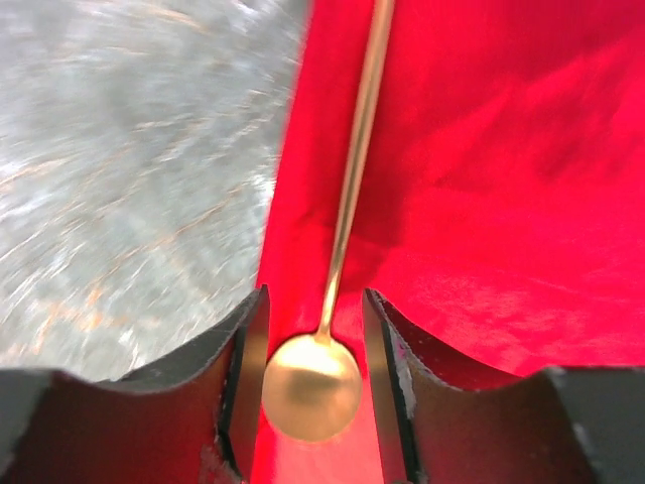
8.2 centimetres — is the point at (249, 375) closer than that to the camera?
Answer: Nope.
Could you check which is nearer to the camera, the point at (134, 277) or the point at (412, 73)?
Answer: point at (412, 73)
Check whether the distance from the camera to the point at (339, 260) exceeds 7 centimetres.
Answer: Yep.
Give the depth of the point at (98, 75) relative to the camera. I need it in cm.
Answer: 17.5
From the camera's point of view, is the point at (632, 339) more than 9 centimetres away?
Answer: Yep.
